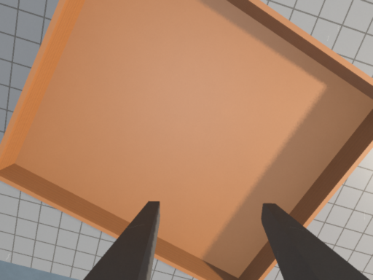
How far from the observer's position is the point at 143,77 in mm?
225

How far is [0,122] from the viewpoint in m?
0.240

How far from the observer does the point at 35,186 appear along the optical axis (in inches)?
9.26

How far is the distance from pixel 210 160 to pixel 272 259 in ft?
0.407

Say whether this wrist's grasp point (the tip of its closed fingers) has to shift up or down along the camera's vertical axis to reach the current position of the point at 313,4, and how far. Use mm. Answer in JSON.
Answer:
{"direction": "up", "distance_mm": 152}

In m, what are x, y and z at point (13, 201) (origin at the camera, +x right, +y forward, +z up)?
(-0.195, 0.262, -0.070)

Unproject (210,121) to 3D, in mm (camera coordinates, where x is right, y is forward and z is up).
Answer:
(25, 235, 19)

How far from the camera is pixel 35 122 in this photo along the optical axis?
0.777 feet

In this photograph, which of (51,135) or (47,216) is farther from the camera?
(47,216)

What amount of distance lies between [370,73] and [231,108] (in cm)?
13.8

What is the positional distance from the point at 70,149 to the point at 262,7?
8.81 inches

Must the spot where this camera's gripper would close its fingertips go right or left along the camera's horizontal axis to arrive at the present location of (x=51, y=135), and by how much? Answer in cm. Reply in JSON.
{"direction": "left", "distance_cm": 15.0}

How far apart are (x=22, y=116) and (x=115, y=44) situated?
0.109m

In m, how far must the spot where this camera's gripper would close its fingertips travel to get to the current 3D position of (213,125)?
0.148

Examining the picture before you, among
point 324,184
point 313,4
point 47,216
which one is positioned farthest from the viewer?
point 47,216

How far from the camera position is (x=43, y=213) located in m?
0.266

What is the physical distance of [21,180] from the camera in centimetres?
23.2

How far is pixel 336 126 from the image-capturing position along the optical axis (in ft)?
0.772

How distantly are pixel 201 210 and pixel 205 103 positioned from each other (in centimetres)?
11.9

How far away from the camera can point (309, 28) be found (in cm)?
21.6

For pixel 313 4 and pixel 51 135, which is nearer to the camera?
pixel 313 4

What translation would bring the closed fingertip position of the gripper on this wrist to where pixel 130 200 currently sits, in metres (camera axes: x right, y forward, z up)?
(-0.073, 0.162, -0.039)

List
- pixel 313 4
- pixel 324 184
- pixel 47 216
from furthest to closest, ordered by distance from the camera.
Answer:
1. pixel 47 216
2. pixel 324 184
3. pixel 313 4

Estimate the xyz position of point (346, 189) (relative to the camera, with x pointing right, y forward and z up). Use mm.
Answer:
(176, 256, -55)

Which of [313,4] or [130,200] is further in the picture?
[130,200]

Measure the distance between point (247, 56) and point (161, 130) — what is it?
11.0 centimetres

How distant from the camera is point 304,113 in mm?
232
